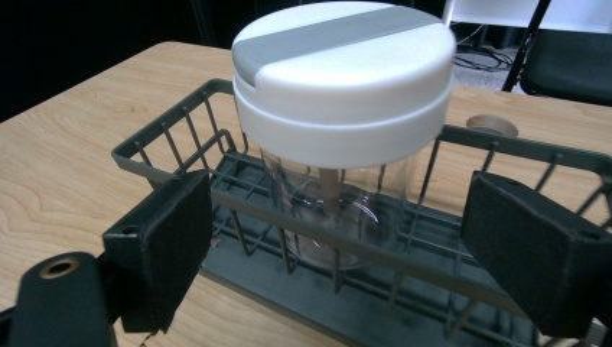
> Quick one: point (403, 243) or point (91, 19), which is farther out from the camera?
point (91, 19)
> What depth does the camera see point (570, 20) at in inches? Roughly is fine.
54
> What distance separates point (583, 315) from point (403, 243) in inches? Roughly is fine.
5
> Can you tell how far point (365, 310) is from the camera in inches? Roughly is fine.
7
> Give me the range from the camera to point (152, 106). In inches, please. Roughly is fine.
16
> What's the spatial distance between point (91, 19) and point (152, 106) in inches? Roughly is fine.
32
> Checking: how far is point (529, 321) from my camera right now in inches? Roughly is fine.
6
